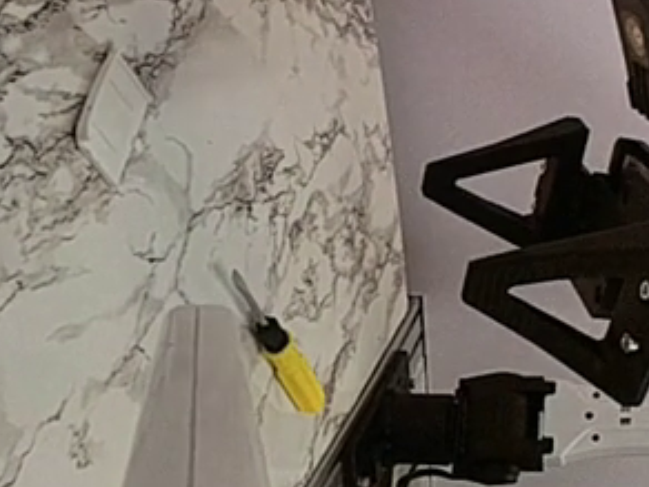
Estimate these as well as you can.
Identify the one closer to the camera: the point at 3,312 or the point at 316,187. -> point at 3,312
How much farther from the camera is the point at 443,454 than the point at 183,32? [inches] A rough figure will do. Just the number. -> 10
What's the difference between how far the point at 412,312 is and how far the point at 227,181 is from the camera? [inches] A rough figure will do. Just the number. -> 16
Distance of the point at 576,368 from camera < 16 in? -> yep
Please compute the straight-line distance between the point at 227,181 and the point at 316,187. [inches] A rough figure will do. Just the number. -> 6
